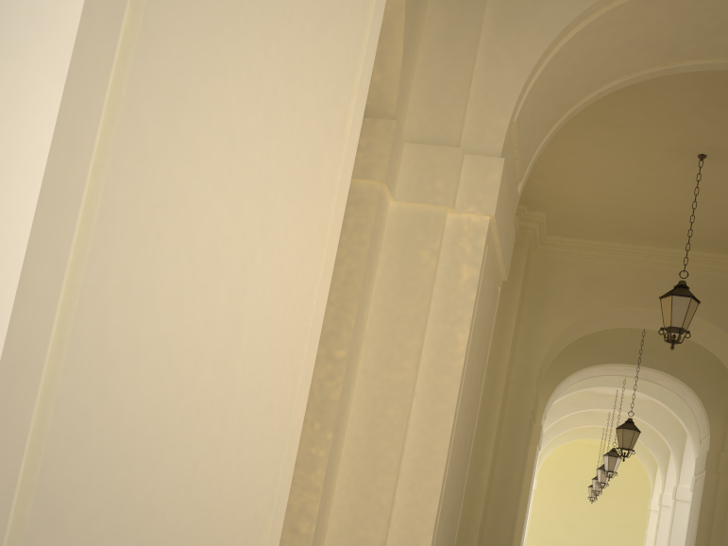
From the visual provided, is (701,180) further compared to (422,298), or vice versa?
(701,180)

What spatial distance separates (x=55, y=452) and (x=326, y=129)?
4.57ft

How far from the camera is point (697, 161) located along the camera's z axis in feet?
36.1

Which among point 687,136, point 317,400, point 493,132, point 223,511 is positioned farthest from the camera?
point 687,136

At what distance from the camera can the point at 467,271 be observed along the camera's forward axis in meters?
5.86

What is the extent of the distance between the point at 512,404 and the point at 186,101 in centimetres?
1271

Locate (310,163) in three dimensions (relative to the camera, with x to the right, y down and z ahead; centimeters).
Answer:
(-15, -29, 241)

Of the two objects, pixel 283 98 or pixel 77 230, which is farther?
pixel 283 98

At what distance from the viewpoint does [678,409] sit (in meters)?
22.4

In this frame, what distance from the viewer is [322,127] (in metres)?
2.47

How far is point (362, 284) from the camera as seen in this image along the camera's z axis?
5577mm

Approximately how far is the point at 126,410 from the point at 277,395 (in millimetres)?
780

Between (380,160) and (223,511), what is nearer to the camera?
(223,511)

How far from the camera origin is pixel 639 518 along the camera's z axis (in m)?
37.1

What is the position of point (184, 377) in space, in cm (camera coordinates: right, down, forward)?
(-39, 22, 179)

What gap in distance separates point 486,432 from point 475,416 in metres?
6.42

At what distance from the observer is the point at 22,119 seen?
135 cm

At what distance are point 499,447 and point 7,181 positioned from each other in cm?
1305

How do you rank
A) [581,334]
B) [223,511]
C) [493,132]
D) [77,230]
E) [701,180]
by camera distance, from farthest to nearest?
[581,334] → [701,180] → [493,132] → [223,511] → [77,230]

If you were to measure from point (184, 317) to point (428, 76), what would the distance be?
15.8 ft

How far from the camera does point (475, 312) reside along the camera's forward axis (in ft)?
19.4

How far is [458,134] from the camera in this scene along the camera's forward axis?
609cm

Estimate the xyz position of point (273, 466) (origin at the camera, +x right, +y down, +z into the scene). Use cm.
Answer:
(-26, 55, 234)
